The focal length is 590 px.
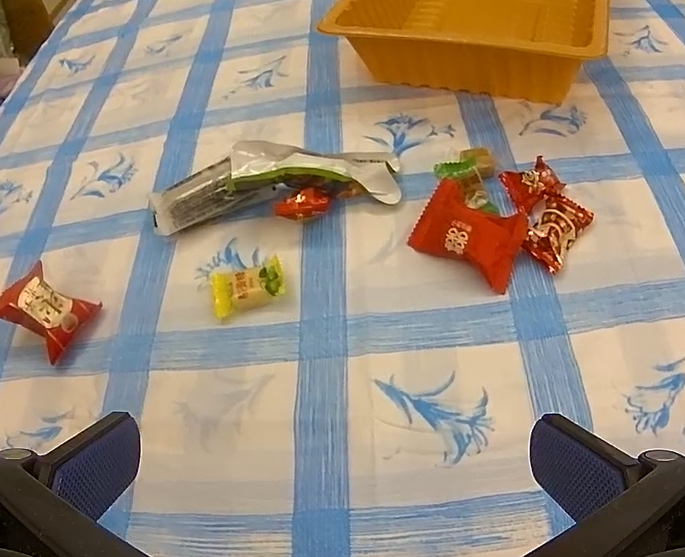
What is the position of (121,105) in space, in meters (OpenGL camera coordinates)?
(-0.212, 0.166, -0.533)

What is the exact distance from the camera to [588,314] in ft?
1.044

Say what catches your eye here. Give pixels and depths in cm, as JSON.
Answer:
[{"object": "tray", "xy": [477, 6], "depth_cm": 54.4}, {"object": "red packet", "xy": [465, 237], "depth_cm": 33.5}]

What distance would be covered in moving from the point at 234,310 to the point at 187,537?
0.455 feet

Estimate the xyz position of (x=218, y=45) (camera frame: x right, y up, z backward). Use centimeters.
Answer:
(-12.6, 23.8, -57.2)

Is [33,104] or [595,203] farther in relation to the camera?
[33,104]

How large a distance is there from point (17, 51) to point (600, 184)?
56.90 inches

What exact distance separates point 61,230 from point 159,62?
23.3cm

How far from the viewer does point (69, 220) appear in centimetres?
43.9

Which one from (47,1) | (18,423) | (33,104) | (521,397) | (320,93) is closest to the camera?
(521,397)

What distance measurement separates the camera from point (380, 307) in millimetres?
344

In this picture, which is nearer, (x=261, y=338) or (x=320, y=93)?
(x=261, y=338)

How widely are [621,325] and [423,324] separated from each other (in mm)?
113

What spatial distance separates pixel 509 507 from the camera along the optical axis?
10.29 inches

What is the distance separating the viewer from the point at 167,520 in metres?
0.282

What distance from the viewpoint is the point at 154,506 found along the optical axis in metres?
0.288

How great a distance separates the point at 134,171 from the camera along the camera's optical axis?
46.1 centimetres

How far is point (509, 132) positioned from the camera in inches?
16.50
